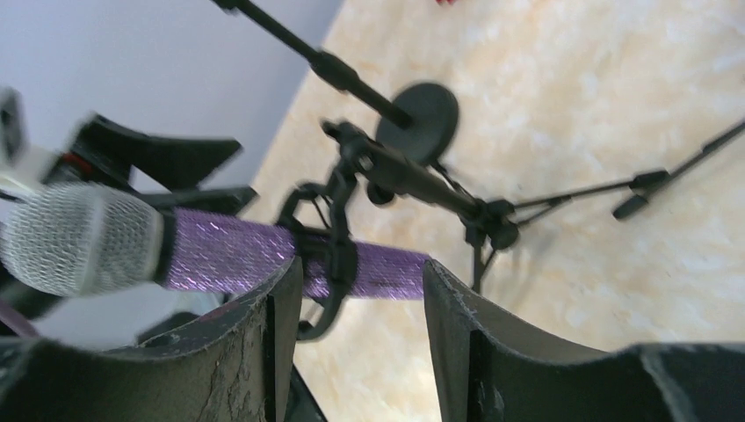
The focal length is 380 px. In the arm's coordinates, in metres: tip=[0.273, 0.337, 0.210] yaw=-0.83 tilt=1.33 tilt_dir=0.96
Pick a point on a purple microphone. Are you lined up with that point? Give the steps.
Purple microphone: at (91, 243)
Going straight down, the gripper lands at: (536, 315)
Offset right in the image ≈ -0.082 m
Offset up in the image ≈ 0.008 m
Image right, in the arm's axes = (cos(yaw), sin(yaw)) = (cos(-0.83), sin(-0.83)) = (0.675, -0.738)
Image up, in the arm's axes = (-sin(yaw), cos(yaw)) = (0.738, 0.675)
Move = offset right × image right + offset up × image up = -0.082 × (0.675, -0.738) + 0.008 × (0.738, 0.675) = (-0.049, 0.066) m
Goal = tip + move = (0.273, 0.337) + (-0.049, 0.066) = (0.224, 0.403) m
Distance to move = √((-0.049)² + 0.066²) = 0.082 m
Lined up (within 0.02 m)? 0.082 ≥ 0.02, so no
